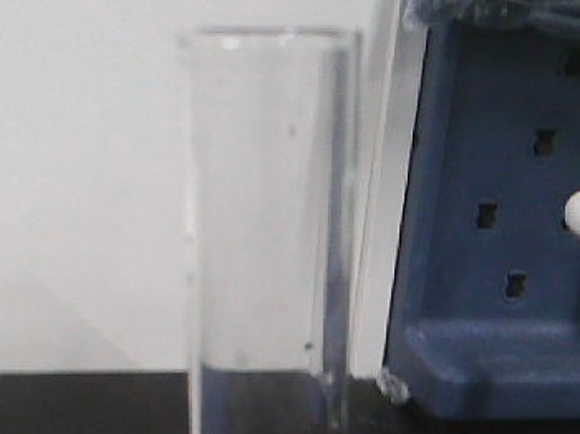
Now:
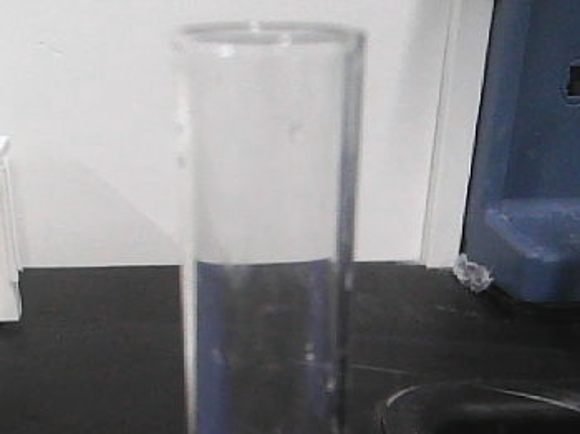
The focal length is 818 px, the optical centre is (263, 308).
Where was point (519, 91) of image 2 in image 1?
[434, 225]
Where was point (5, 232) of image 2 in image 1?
out of view
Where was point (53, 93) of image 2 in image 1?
[8, 213]
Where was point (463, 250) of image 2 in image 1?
[385, 364]
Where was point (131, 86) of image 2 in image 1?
[82, 208]
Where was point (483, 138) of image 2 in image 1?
[403, 263]
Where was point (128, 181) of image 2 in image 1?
[75, 292]
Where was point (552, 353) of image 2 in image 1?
out of view
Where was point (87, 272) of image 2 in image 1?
[32, 376]
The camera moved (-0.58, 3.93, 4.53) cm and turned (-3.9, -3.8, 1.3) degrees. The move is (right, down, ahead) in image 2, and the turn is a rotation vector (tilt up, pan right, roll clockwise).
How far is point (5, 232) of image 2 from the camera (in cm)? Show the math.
Match in image 1: out of view, so can't triangulate
Depth ≈ 50.3 cm
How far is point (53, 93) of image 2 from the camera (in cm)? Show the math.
Match in image 1: (8, 213)
Lens distortion: small
Without the rotation = (8, 213) rotated by (3.9, 3.8, -1.3) degrees = (62, 163)
Shift in y = 163 − 93 = 70 px
Pixels from centre = 163 − 308 = -145 px
Depth = (focal length × move down − pixels from centre × move ahead) ÷ shift = (818 × 3.93 − (-145) × 4.53) ÷ 70 = (3214.74 − (-656.85)) ÷ 70 = 3871.59 ÷ 70 = 55.3 cm
